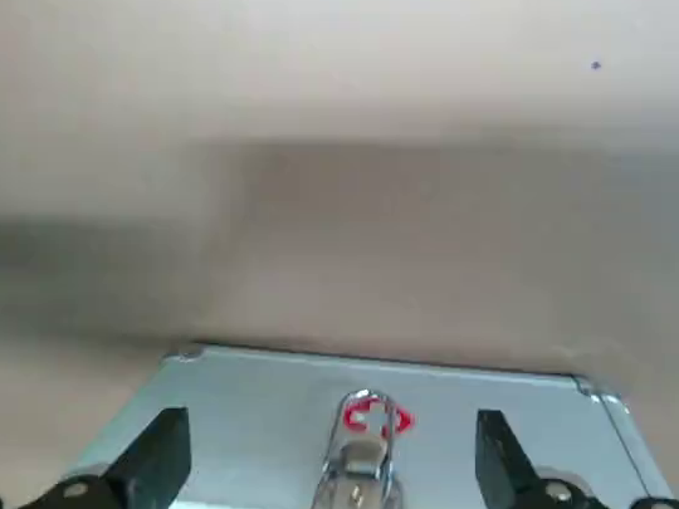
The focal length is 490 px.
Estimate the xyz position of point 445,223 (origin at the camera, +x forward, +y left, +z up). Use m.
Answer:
(0.241, -0.053, 0.016)

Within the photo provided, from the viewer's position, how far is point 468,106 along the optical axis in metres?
0.219

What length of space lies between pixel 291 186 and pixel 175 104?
69mm

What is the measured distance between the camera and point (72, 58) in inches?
9.57

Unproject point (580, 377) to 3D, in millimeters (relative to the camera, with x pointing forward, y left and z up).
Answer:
(254, -129, -66)

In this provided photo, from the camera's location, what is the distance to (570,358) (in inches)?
10.10

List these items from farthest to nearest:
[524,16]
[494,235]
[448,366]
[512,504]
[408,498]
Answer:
1. [448,366]
2. [494,235]
3. [524,16]
4. [408,498]
5. [512,504]

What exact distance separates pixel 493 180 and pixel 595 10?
3.16 inches

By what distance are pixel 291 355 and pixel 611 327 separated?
17.2 centimetres

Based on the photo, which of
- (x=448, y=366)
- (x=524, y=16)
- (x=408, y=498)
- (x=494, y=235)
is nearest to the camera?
(x=408, y=498)

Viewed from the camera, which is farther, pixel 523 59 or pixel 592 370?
pixel 592 370

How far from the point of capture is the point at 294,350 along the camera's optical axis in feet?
0.934

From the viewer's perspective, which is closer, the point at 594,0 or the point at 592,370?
the point at 594,0

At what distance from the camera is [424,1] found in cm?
20.7

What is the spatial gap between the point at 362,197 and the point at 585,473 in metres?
0.156

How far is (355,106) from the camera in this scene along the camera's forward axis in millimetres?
228

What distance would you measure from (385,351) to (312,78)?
14.9cm

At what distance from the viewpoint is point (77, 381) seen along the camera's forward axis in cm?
32.3

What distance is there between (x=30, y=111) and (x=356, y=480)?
9.50 inches

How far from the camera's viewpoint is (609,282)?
0.237m

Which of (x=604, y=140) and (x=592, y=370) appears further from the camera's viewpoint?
(x=592, y=370)

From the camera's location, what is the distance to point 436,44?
21.2 centimetres

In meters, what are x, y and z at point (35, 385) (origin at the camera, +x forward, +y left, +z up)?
(0.331, 0.202, -0.087)
